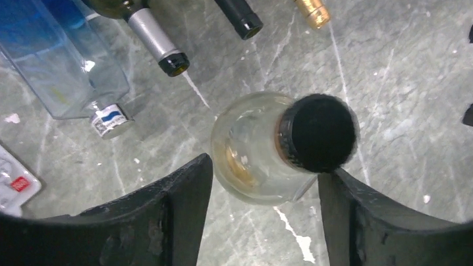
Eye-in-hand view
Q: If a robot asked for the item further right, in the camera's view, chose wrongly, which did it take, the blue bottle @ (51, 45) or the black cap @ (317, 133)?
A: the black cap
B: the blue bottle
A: B
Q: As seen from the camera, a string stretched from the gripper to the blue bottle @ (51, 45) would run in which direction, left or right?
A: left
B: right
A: A
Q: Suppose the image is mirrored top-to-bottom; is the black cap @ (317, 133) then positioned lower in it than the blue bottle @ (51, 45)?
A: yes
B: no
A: B
